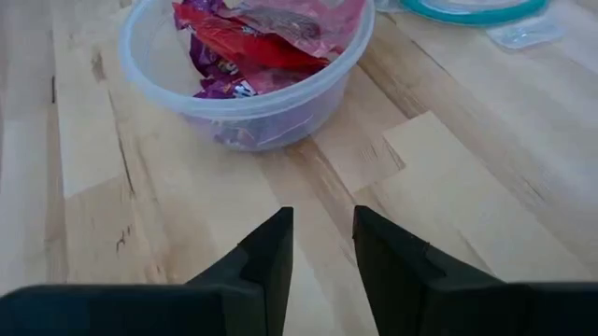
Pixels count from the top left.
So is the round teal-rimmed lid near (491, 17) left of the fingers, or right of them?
right
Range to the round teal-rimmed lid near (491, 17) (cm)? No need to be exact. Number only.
26
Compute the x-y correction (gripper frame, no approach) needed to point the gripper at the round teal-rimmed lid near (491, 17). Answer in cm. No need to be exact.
16 to the right, 9 up
